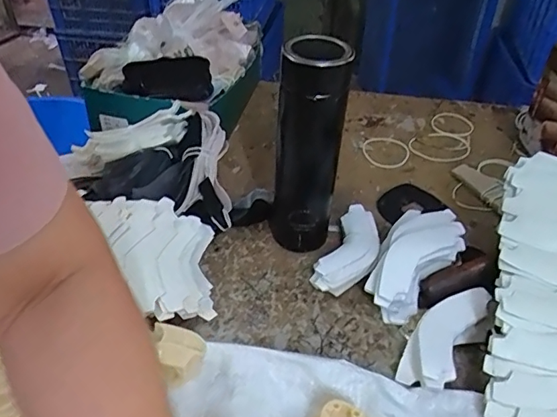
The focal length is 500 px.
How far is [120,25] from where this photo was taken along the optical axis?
1950 millimetres

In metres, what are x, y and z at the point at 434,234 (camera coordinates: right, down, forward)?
(0.165, 0.027, 0.531)

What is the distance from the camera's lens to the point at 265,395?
424mm

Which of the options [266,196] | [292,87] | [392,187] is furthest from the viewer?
[392,187]

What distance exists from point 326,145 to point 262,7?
5.277ft

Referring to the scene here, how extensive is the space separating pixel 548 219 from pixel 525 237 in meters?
0.027

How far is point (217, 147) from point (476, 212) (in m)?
0.328

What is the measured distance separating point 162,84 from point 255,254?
9.68 inches

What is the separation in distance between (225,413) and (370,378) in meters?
0.124

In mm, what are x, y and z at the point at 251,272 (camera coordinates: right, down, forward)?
(-29, 68, 534)

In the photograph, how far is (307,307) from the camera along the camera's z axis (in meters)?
0.503

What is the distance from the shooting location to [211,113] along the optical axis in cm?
60.2

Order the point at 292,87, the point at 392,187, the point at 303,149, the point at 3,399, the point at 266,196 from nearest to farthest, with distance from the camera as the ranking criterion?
the point at 3,399 → the point at 292,87 → the point at 303,149 → the point at 266,196 → the point at 392,187

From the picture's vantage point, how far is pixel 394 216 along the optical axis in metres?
0.609

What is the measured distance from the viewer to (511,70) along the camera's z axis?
174.8 centimetres

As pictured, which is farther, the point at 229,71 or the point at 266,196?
the point at 229,71

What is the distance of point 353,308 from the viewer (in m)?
0.500

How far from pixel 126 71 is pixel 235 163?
0.588 ft

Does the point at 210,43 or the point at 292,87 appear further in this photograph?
the point at 210,43

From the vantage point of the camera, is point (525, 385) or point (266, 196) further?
point (266, 196)

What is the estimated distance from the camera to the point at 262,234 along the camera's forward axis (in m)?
0.572

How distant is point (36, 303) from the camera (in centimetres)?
24.7

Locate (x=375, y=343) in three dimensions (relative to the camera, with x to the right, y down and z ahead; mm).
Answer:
(91, 127, 471)
